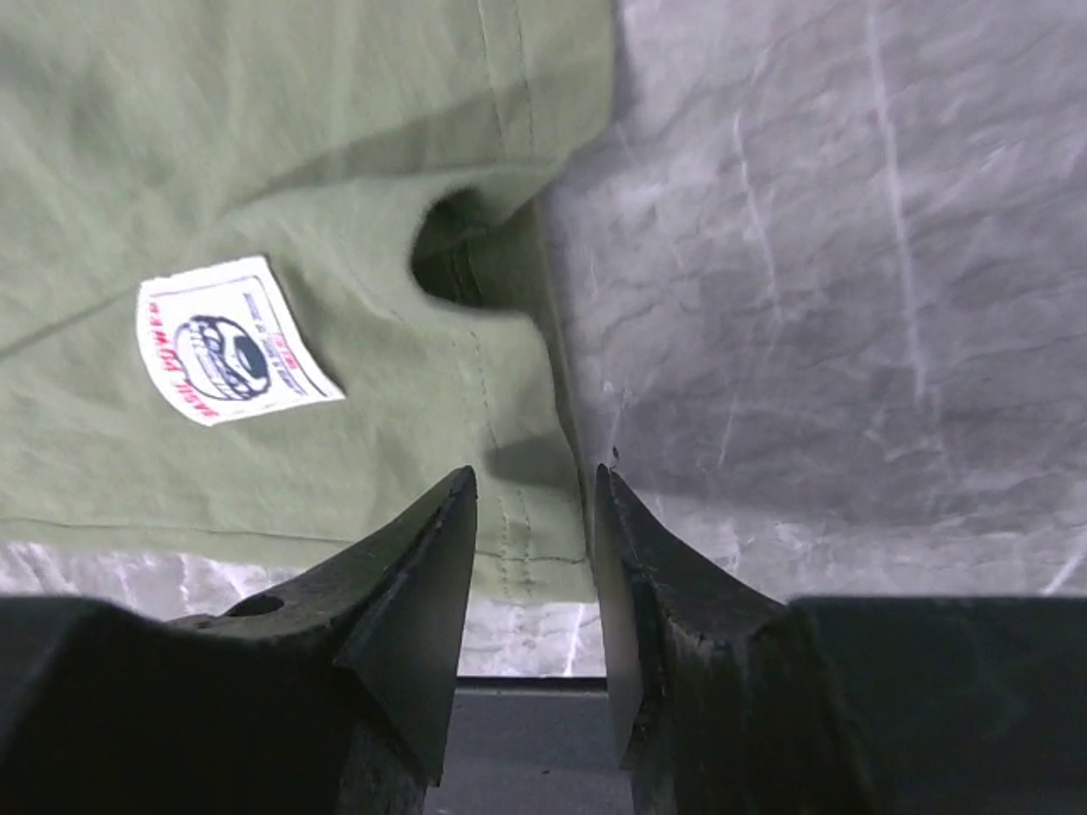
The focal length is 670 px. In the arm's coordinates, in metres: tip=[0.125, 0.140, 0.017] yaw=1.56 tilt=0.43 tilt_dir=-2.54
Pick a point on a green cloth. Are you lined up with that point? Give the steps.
Green cloth: at (364, 143)
Going straight down, the gripper lands at: (542, 469)
Offset right in the picture ≈ -0.036 m
Offset up in the picture ≈ 0.070 m
Picture right, in the arm's axes = (cos(yaw), sin(yaw)) = (cos(1.56), sin(1.56)) = (0.011, 1.000)
Picture up, in the arm's axes = (-sin(yaw), cos(yaw)) = (-1.000, 0.011)
Move = offset right · picture right + offset up · picture up = -0.036 · (0.011, 1.000) + 0.070 · (-1.000, 0.011) = (-0.070, -0.035) m
Goal = tip + move = (0.125, 0.140) + (-0.070, -0.035) = (0.055, 0.105) m
Distance to move = √((-0.070)² + (-0.035)²) = 0.078 m
Lined up (within 0.02 m)? 0.078 ≥ 0.02, so no
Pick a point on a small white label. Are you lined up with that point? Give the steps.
Small white label: at (225, 355)
Going straight down, the gripper lands at: (542, 469)
Offset right in the picture ≈ -0.071 m
Offset up in the picture ≈ 0.025 m
Picture right, in the arm's axes = (cos(yaw), sin(yaw)) = (cos(1.56), sin(1.56)) = (0.011, 1.000)
Picture up, in the arm's axes = (-sin(yaw), cos(yaw)) = (-1.000, 0.011)
Move = offset right · picture right + offset up · picture up = -0.071 · (0.011, 1.000) + 0.025 · (-1.000, 0.011) = (-0.026, -0.071) m
Goal = tip + move = (0.125, 0.140) + (-0.026, -0.071) = (0.099, 0.069) m
Distance to move = √((-0.026)² + (-0.071)²) = 0.076 m
Lined up (within 0.02 m)? 0.076 ≥ 0.02, so no
